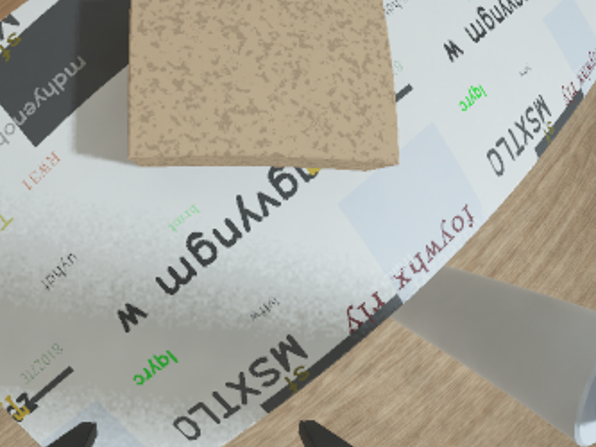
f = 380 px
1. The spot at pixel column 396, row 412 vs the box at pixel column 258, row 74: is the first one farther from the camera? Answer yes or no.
yes
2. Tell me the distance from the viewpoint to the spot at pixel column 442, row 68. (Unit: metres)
0.165
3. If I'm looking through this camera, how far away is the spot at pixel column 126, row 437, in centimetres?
13.4
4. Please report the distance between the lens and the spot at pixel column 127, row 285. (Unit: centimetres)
13.4
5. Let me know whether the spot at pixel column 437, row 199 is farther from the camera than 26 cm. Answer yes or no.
no
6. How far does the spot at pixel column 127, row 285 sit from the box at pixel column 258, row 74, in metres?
0.090
